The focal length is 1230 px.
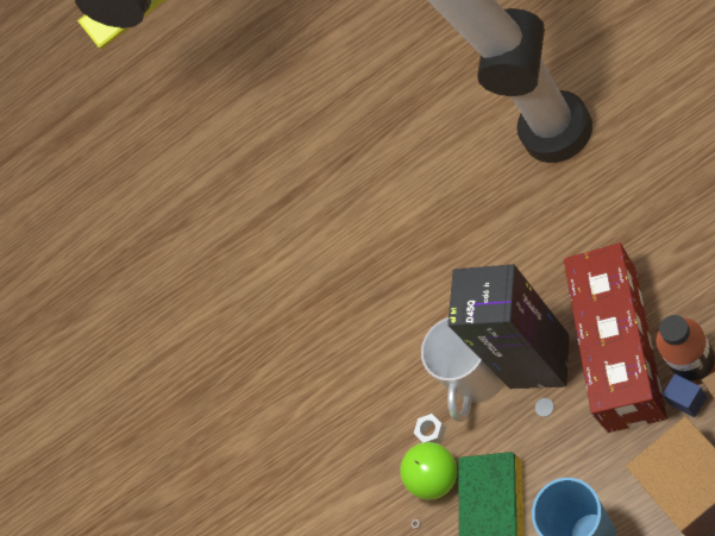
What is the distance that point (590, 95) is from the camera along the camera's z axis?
5.257 ft

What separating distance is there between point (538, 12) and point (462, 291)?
552mm

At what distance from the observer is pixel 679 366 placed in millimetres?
1334

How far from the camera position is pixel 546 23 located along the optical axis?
1683 mm

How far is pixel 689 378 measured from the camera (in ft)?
4.472

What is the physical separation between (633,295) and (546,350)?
4.64 inches

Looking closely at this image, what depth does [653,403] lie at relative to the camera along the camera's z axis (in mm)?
1331

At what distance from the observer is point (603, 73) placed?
1.608 m

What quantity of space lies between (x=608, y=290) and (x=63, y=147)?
100.1 cm

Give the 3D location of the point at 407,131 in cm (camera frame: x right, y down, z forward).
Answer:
(7.0, -19.1, 170.9)

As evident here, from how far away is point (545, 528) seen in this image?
4.274 feet

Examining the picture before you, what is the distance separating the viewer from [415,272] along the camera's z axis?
160.5 cm

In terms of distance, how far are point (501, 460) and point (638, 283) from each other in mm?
267

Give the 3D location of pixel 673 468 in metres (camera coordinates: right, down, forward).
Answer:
(0.333, 0.212, 1.295)

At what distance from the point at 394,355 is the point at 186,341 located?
0.327 m

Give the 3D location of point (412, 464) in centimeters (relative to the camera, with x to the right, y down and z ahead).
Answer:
(6.3, 22.7, 142.4)

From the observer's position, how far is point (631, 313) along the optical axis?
4.500 ft
